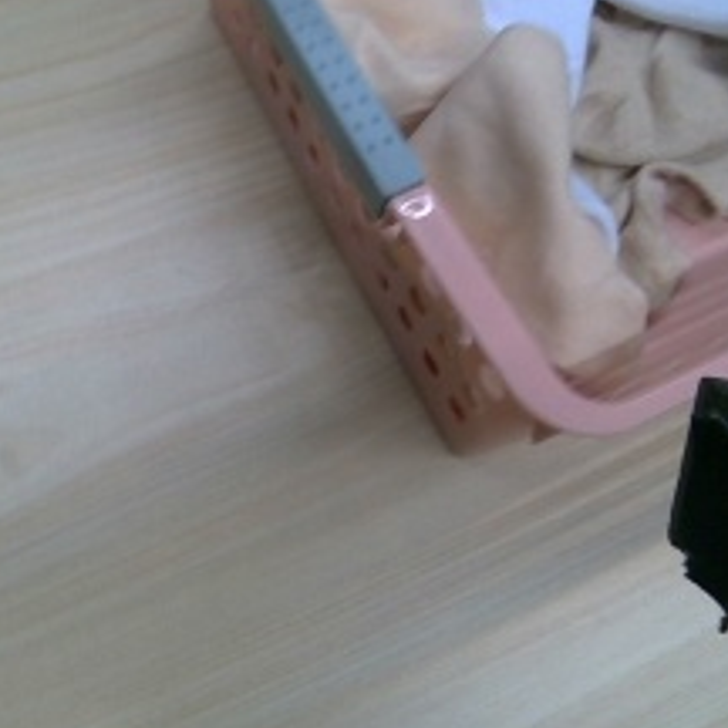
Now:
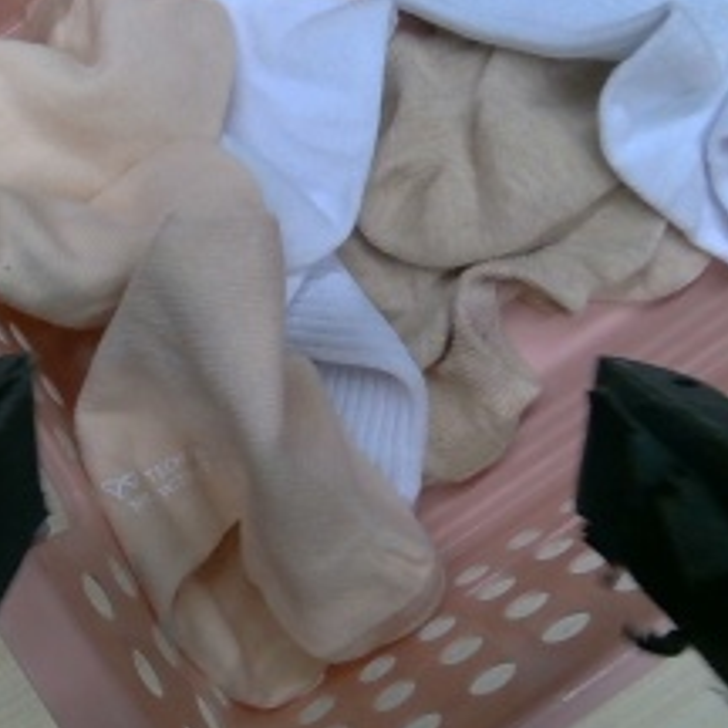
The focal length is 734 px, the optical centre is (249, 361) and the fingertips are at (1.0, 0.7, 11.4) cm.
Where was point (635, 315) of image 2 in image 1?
out of view
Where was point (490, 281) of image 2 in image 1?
[661, 177]
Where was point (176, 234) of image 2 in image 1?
[506, 43]
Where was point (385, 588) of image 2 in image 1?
[623, 313]
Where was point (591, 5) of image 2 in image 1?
out of view
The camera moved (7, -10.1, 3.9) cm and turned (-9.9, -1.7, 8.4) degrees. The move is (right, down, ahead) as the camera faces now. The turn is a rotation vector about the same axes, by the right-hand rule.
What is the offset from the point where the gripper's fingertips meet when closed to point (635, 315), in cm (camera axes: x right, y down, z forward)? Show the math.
Match in image 1: out of view, so can't triangulate
Estimated depth ≈ 19.8 cm
Right of the camera = (x - centre x) · depth / focal length = (635 - 249) · 19.8 / 734 = 10.4 cm
Down from the camera = (y - centre y) · depth / focal length = (315 - 361) · 19.8 / 734 = -1.2 cm
From the fingertips = (right, down, depth) - fingertips = (10.4, -1.2, 19.8) - (1.0, 0.7, 11.4) = (9.4, -1.9, 8.4) cm
Would the fingertips close on that exact spot? no
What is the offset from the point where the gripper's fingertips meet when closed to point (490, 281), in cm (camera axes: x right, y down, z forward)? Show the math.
Match in image 1: (661, 177)
Lens distortion: small
With the camera's turn undone = (661, 177) rotated by (9.9, 1.7, -8.4) degrees = (676, -37)
Shift in y = -37 - 281 = -318 px
Pixels from centre = -37 - 361 = -398 px
Depth = (focal length · move down - pixels from centre · move ahead) / shift = (734 · (-10.1) - (-398) · 3.9) / (-318) = (-7413.4 - (-1552.2)) / (-318) = -5861.2 / (-318) = 18.4 cm
Right of the camera = (x - centre x) · depth / focal length = (490 - 249) · 18.4 / 734 = 6.0 cm
Down from the camera = (y - centre y) · depth / focal length = (281 - 361) · 18.4 / 734 = -2.0 cm
From the fingertips = (right, down, depth) - fingertips = (6.0, -2.0, 18.4) - (1.0, 0.7, 11.4) = (5.0, -2.7, 7.0) cm
Would the fingertips close on that exact spot? no
